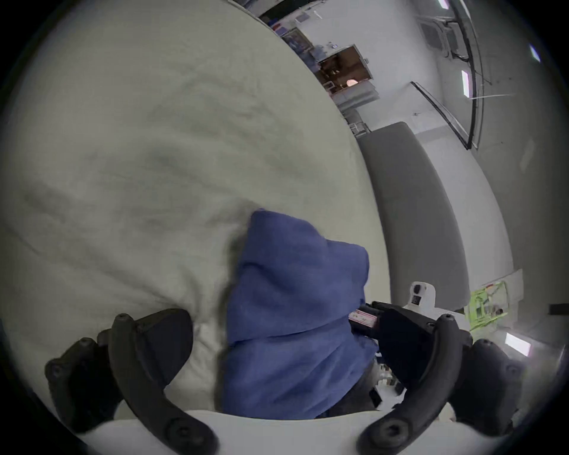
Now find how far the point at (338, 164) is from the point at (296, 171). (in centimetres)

Best guess: 26.4cm.

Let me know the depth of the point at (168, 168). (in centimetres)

Estimated at 9.1cm.

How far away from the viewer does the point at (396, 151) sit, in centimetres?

The point at (396, 151) sits about 101.3cm away.

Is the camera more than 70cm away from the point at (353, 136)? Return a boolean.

True

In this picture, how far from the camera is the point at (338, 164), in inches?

I'd say 16.9in.

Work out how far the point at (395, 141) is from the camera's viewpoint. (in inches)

It's roughly 40.8in from the lens.

